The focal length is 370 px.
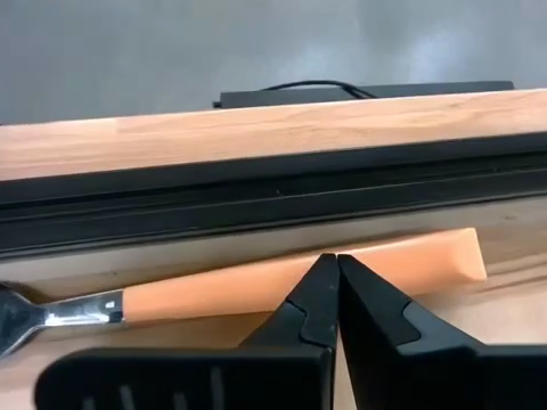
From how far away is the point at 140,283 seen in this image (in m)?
0.117

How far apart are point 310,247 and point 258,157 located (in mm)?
35

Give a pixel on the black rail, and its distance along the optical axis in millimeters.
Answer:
(302, 188), 114 millimeters

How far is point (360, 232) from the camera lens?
122 mm

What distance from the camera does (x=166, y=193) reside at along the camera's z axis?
0.365ft

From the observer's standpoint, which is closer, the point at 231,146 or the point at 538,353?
the point at 538,353

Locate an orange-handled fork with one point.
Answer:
(279,287)

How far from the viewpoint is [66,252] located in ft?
0.382

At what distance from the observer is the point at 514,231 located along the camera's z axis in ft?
0.406

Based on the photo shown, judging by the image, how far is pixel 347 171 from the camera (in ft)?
0.366

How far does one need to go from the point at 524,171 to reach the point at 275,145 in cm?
8.6

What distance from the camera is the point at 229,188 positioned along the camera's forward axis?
0.112 metres

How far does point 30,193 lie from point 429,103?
126mm

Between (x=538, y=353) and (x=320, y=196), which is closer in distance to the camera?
(x=538, y=353)

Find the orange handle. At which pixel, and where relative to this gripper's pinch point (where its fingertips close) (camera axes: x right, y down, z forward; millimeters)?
(416,260), offset (25, -3, 1)

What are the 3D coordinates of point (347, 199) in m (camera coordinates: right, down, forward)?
(0.024, -0.002, 0.117)

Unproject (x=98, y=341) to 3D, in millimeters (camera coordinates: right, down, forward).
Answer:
(-52, 40, 113)

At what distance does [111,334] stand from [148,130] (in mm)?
63

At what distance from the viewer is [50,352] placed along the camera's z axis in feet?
0.368
